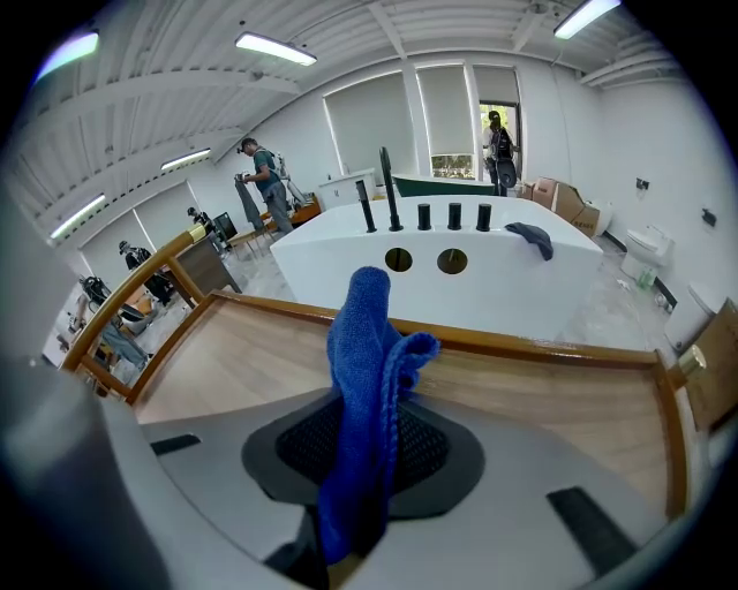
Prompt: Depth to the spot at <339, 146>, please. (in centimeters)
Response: 261.3

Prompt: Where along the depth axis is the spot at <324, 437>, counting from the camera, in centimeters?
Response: 7.5

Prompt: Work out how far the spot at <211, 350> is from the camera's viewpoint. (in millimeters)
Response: 180

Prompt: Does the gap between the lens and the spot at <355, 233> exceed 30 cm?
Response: yes

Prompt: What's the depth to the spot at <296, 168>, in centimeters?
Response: 296.8

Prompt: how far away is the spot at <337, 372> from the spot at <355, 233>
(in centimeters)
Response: 66.1

